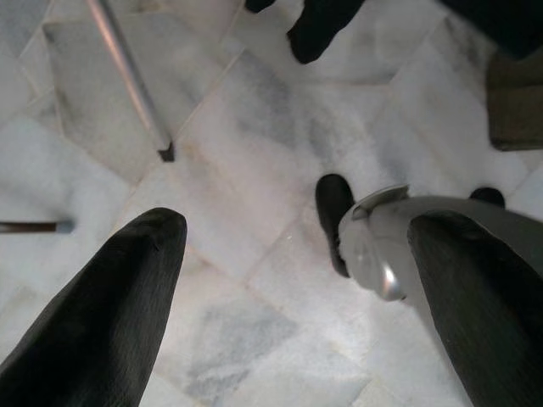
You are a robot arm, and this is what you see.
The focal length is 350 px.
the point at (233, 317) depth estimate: 64.0 centimeters
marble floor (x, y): (254, 153)
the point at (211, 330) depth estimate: 64.2 centimeters
